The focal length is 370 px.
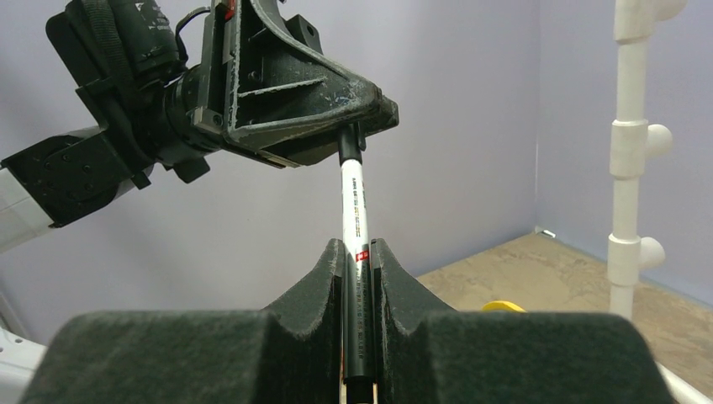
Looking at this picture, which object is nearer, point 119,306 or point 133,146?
point 133,146

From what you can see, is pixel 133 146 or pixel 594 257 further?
pixel 594 257

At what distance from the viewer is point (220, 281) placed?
657mm

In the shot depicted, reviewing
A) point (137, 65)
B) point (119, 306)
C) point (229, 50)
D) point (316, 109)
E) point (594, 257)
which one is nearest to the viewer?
point (316, 109)

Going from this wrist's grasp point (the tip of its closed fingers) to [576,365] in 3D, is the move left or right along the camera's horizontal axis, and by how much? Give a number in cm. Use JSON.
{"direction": "right", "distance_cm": 2.0}

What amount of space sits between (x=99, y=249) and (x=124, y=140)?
420mm

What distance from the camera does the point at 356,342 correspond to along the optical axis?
10.1 cm

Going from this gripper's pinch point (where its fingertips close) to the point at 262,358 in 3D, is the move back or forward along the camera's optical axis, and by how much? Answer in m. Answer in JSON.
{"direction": "back", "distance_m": 0.110}

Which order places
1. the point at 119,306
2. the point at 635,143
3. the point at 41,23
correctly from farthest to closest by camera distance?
1. the point at 119,306
2. the point at 41,23
3. the point at 635,143

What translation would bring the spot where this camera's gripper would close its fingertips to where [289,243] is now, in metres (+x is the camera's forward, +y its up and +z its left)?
(0.535, -0.042, 0.136)

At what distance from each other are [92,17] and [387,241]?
608 millimetres

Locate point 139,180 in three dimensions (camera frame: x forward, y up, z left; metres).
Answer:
(0.272, 0.020, 0.168)

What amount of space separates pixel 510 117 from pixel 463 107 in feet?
0.414

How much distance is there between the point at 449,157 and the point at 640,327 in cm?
43.0

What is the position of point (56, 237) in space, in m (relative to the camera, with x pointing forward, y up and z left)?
(0.545, -0.046, 0.464)

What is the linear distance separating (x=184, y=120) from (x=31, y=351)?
0.964 feet

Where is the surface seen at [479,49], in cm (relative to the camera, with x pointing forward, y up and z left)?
(71.8, 31.2, -23.0)

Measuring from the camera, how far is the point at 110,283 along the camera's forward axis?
592 millimetres

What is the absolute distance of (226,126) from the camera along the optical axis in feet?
0.637

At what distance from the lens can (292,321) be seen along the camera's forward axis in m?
0.071

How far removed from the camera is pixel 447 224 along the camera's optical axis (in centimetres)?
80.6

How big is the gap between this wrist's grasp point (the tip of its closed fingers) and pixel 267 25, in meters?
0.143

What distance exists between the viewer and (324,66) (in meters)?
0.183

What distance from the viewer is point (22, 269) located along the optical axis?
54.1 cm

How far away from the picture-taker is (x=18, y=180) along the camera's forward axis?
0.250 m

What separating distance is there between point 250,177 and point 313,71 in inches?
18.47

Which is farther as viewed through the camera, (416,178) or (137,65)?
(416,178)
